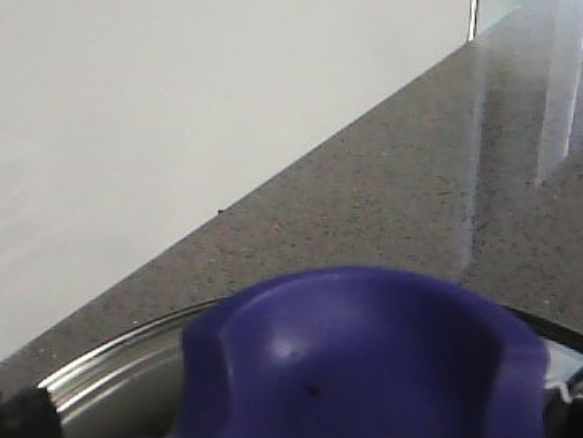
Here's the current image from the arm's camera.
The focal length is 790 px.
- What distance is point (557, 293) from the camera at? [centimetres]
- 43.1 centimetres
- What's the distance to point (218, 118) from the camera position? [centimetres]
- 48.1 centimetres
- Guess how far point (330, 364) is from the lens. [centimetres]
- 13.0 centimetres
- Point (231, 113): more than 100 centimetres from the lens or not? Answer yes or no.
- No
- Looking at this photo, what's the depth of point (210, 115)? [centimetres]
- 47.5 centimetres
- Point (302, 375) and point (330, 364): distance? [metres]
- 0.005 metres
